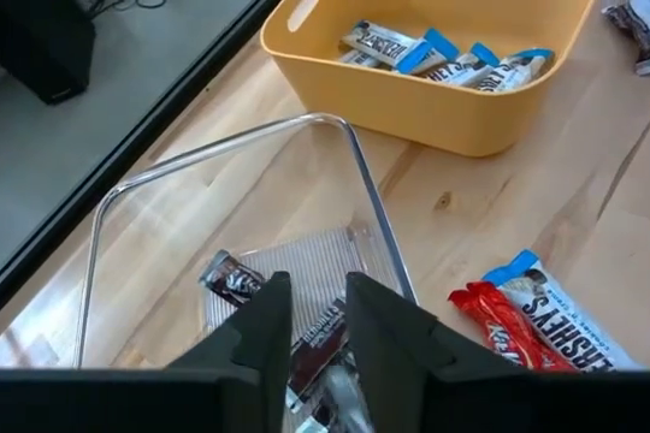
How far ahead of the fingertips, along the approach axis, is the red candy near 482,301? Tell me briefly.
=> About 3.6 inches along the axis.
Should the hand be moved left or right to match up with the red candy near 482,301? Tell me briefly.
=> From what I can see, right.
